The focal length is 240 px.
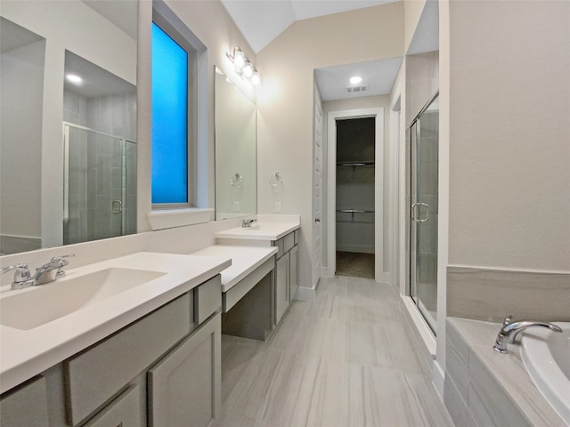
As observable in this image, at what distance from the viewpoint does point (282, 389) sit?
4.45 ft

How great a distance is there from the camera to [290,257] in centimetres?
221

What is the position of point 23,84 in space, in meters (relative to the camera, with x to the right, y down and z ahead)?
(-0.86, -0.43, 0.79)

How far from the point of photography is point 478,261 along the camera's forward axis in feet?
4.02

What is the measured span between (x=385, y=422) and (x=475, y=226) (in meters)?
1.07

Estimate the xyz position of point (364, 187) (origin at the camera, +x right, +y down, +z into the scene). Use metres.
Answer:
(1.57, -0.52, 4.73)

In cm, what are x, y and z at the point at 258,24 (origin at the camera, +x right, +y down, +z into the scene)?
(-25, -179, 227)

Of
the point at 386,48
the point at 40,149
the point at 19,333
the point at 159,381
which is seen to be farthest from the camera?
the point at 386,48

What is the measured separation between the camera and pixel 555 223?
3.79ft

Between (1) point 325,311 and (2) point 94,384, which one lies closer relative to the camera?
(2) point 94,384

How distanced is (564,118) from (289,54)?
2.24 metres

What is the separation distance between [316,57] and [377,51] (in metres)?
0.58

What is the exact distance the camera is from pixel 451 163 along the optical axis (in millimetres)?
1232

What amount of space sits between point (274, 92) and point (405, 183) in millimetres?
1632

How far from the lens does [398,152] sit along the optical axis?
291 cm

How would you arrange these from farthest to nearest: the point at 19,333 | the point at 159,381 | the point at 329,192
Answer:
1. the point at 329,192
2. the point at 159,381
3. the point at 19,333

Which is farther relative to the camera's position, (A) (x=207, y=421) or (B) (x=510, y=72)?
(B) (x=510, y=72)

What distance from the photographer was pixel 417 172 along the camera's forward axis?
84.0 inches

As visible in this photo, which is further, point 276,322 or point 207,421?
point 276,322

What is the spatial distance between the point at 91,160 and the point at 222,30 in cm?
159

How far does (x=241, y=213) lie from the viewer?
2.29 metres

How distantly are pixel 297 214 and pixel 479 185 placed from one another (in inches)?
62.1

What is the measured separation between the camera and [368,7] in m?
2.31
